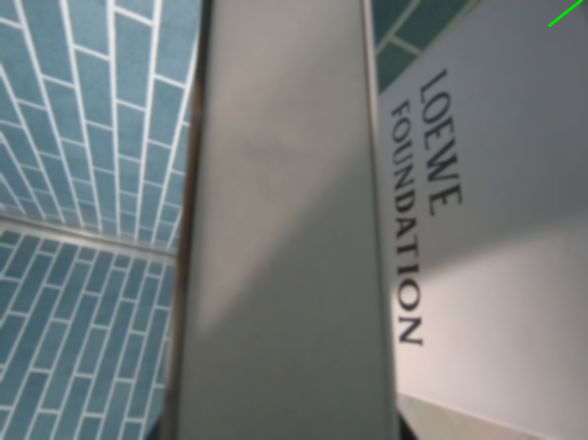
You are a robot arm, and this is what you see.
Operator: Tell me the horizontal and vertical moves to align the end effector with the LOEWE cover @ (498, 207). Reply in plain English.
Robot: 9.3 centimetres to the right and 2.2 centimetres up in the gripper's frame.
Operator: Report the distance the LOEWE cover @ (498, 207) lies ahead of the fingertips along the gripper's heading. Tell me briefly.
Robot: Looks like 4.9 centimetres.
